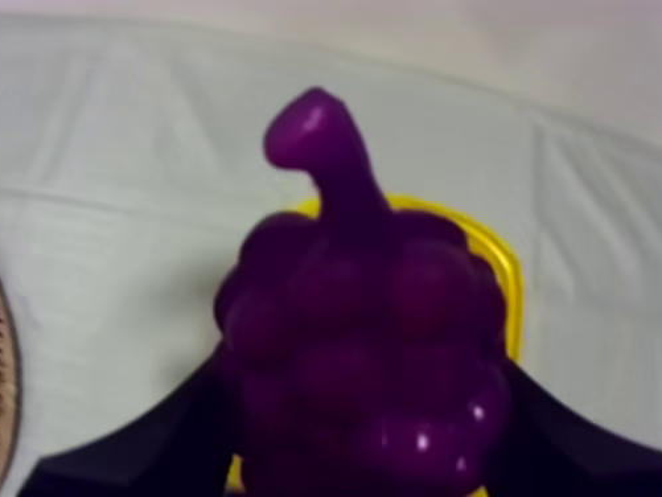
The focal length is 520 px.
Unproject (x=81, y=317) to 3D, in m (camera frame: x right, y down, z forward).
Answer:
(-0.203, 0.055, 0.378)

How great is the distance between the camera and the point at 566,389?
1.344 ft

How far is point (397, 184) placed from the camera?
0.441 m

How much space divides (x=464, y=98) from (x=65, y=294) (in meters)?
0.405

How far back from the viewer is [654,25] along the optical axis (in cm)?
35.9

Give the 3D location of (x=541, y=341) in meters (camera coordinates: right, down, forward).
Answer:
(0.183, 0.082, 0.418)

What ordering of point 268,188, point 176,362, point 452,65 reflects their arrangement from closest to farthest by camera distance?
point 176,362, point 268,188, point 452,65

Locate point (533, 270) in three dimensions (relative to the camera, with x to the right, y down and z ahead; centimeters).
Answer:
(18.0, 2.0, 43.5)

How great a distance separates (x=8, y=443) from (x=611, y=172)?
61.7 centimetres

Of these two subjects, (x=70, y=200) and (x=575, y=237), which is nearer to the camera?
(x=70, y=200)

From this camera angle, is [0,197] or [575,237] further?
[575,237]

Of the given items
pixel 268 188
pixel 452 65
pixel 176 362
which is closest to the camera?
pixel 176 362

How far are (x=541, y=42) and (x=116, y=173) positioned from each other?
1.308 feet

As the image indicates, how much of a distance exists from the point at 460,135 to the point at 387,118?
7.1cm

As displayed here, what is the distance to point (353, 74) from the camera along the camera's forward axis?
466 mm

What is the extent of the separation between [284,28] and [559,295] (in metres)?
0.359

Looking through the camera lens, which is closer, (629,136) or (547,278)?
(547,278)

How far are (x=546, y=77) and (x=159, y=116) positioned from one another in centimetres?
37.2

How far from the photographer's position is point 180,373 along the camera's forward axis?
1.239ft

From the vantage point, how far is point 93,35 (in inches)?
17.51

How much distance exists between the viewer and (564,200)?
45.9cm

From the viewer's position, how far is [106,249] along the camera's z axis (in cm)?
39.5

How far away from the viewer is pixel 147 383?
1.220 feet
